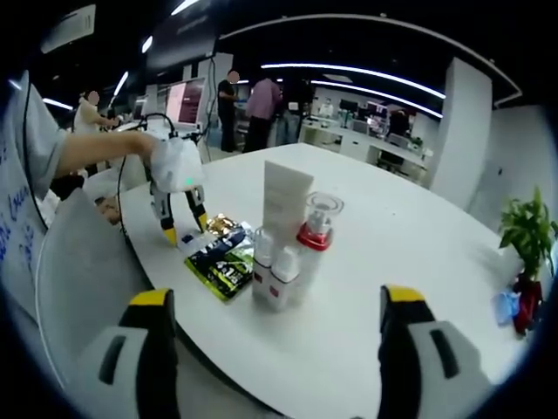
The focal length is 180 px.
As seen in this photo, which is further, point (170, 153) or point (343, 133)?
point (343, 133)

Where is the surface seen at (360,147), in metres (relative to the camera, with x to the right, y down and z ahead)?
(1.054, -0.775, 2.085)

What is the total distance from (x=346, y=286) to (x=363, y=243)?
13.6cm

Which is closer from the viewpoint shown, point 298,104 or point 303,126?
point 298,104

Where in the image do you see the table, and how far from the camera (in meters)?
(410, 253), 0.356 meters

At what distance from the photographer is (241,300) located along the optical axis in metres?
0.242

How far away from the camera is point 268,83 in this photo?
2290 millimetres

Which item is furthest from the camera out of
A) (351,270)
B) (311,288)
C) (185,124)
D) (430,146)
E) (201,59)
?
(430,146)

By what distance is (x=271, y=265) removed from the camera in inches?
7.81

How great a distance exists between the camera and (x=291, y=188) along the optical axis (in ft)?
0.626

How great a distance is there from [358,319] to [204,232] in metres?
0.329

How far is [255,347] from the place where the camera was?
182 millimetres

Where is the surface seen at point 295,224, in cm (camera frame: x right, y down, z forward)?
(1.9, 1.8, 20.1)

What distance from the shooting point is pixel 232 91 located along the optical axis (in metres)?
2.647

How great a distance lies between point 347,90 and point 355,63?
0.943 meters

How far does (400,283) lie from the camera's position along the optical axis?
0.923 feet

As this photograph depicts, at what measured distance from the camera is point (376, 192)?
2.102 ft

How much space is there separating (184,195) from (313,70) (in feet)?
16.414
